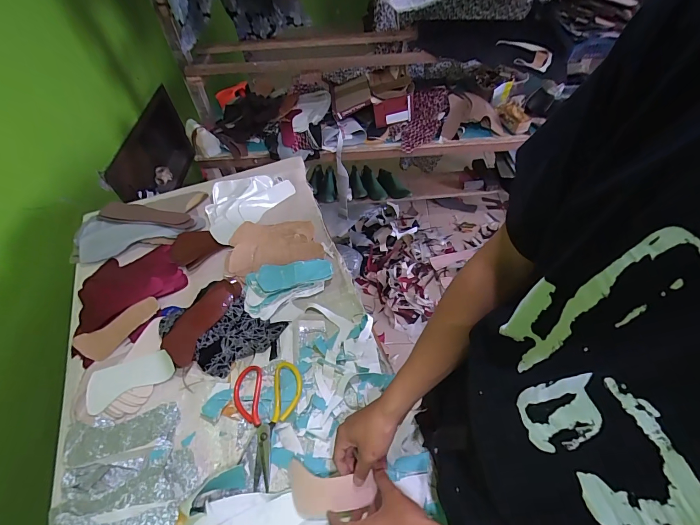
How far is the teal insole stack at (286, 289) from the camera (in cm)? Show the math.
Opposite edges: (244, 308), (330, 261)
True size ≈ 21.8 cm
Size in the image = sqrt((330 - 244)^2 + (308 - 261)^2) = 98 px
Focal length ≈ 350 px
Distance = focal length * true size / size in the image = 350 * 21.8 / 98 = 77.9 cm
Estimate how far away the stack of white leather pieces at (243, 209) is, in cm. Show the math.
Opposite edges: (214, 238), (288, 180)
True size ≈ 25.0 cm
Size in the image = sqrt((288 - 214)^2 + (238 - 180)^2) = 94 px
Distance = focal length * true size / size in the image = 350 * 25.0 / 94 = 93.1 cm
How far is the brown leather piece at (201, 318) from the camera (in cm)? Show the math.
Opposite edges: (236, 282), (175, 368)
True size ≈ 21.7 cm
Size in the image = sqrt((236 - 175)^2 + (368 - 282)^2) = 105 px
Distance = focal length * true size / size in the image = 350 * 21.7 / 105 = 72.3 cm
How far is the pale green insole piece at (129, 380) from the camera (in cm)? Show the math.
Opposite edges: (85, 399), (171, 357)
True size ≈ 18.0 cm
Size in the image = sqrt((171 - 85)^2 + (399 - 357)^2) = 96 px
Distance = focal length * true size / size in the image = 350 * 18.0 / 96 = 65.6 cm
